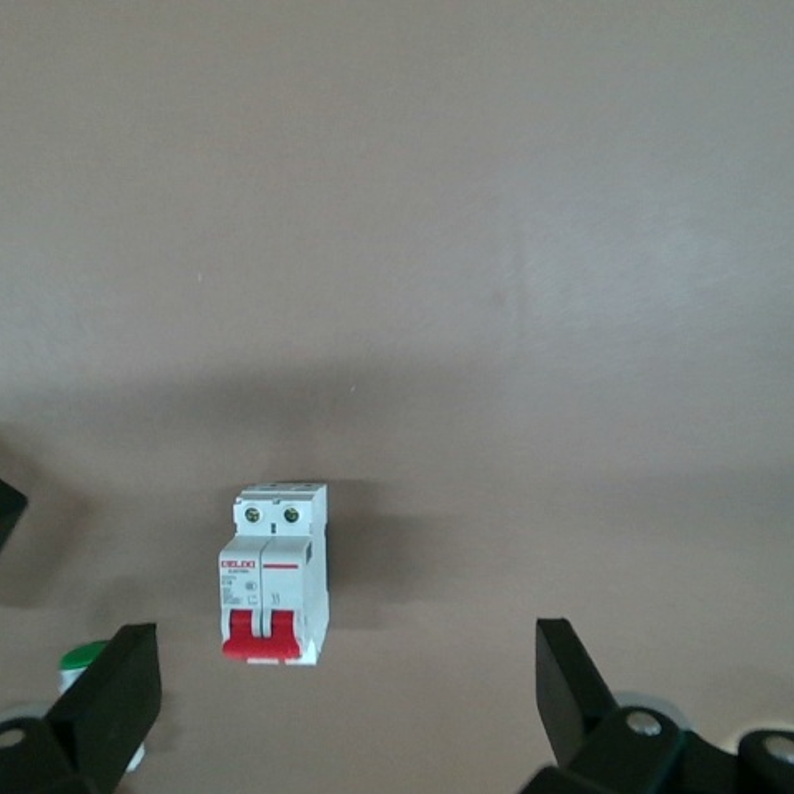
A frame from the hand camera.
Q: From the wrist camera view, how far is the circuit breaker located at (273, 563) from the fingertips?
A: 0.117 meters
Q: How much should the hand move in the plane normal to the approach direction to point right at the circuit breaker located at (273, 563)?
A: left 0.038 meters, down 0.023 meters
